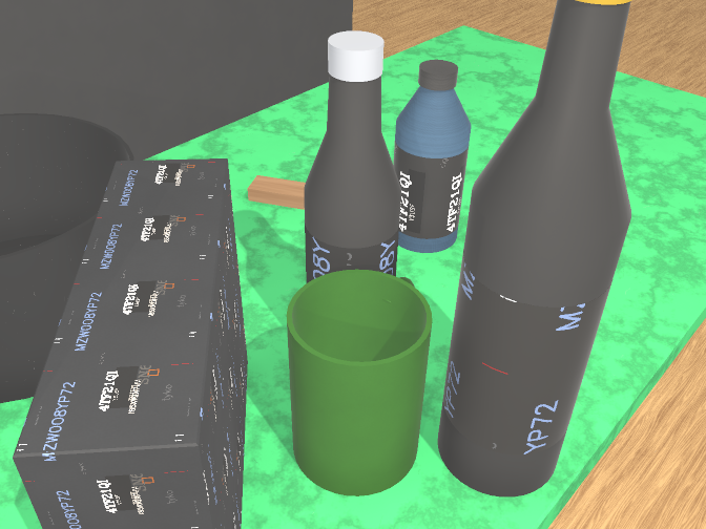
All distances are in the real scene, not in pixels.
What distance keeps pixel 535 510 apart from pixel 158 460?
0.834 feet

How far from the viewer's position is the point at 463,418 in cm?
40.9

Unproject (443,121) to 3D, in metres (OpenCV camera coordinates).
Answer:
(0.071, -0.111, 0.557)

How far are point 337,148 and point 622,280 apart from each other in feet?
1.020

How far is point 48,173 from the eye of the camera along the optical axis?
595mm

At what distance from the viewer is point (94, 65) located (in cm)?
91.8

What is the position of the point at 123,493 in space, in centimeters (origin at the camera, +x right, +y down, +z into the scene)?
(-8.4, 8.4, 26.6)

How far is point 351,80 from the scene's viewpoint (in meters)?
0.385

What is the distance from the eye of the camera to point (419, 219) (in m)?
0.605

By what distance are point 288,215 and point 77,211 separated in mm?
181

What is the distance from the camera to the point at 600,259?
32.7 cm

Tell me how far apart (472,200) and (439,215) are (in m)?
0.255

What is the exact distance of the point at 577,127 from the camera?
1.000 ft

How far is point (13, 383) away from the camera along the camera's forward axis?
1.558 ft

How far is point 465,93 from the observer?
35.05 inches

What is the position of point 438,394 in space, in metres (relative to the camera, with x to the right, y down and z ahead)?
(0.059, 0.089, 0.495)

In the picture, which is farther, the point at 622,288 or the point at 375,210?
the point at 622,288

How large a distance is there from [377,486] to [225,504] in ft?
0.398

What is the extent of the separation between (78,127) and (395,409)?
0.345 m
